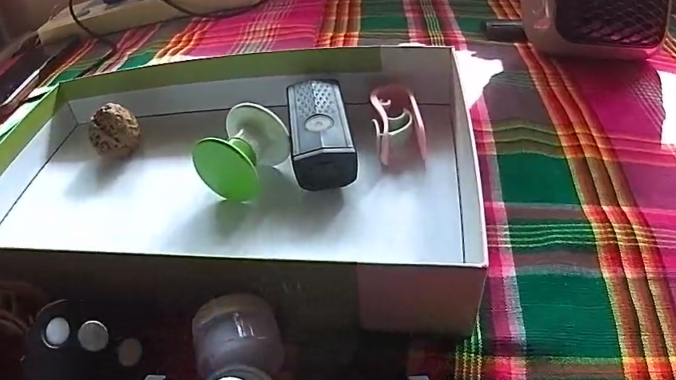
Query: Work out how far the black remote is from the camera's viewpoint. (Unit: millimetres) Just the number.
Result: 197
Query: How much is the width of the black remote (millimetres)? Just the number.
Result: 26
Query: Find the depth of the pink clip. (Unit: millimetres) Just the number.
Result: 226
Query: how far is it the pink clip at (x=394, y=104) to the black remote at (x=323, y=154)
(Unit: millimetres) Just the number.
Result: 58
